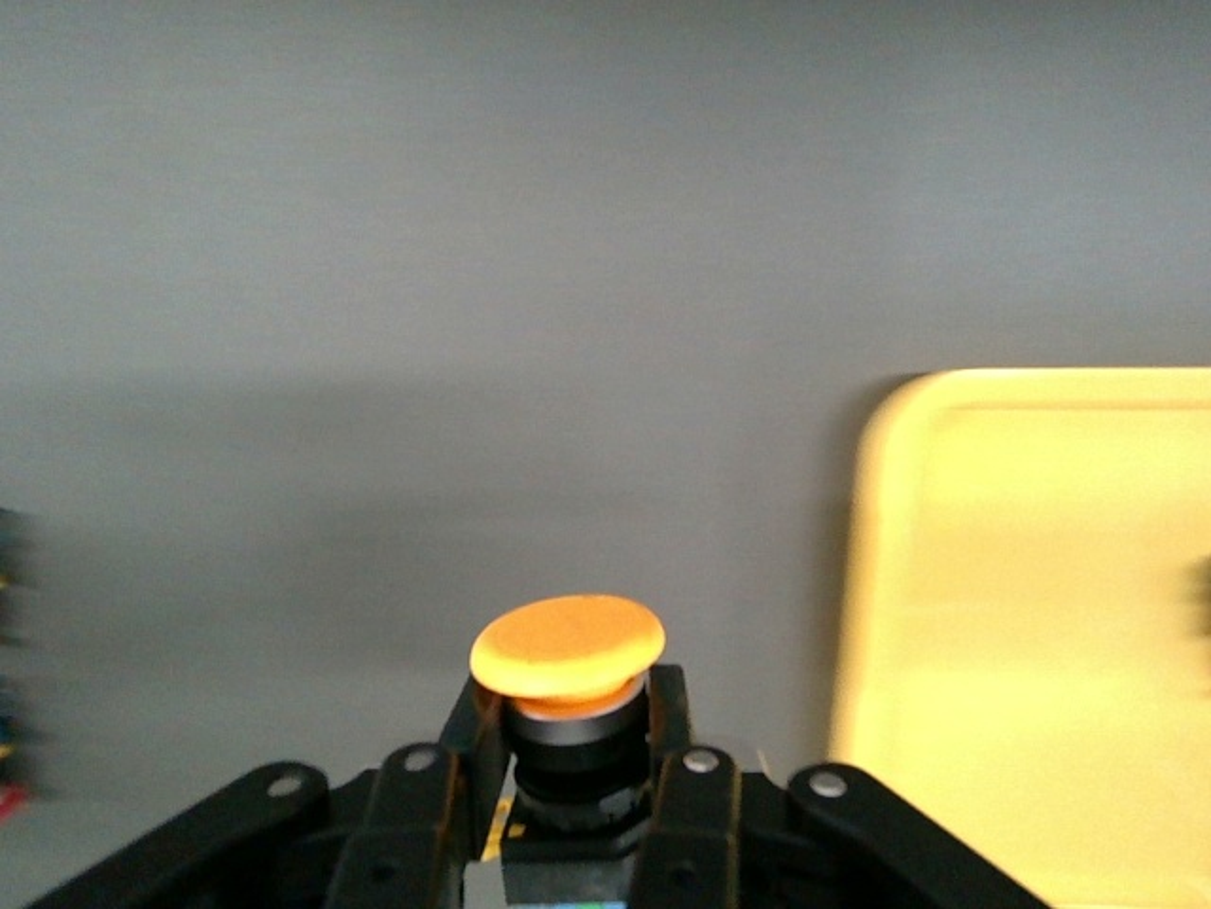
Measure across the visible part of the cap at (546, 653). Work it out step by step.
True span ≈ 4.0 cm
Endpoints: (469, 659), (665, 644)
Span in the image = √((665 - 469)² + (659 - 644)²) = 197 px
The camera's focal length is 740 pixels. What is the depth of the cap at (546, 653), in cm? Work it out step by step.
Distance = focal length × true span / span in the image = 740 × 4.0 / 197 = 15.0 cm
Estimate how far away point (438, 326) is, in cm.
32.7
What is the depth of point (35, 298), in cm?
33.0
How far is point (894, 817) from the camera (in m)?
0.10
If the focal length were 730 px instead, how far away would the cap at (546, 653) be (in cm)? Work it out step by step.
Distance = focal length × true span / span in the image = 730 × 4.0 / 197 = 14.8 cm
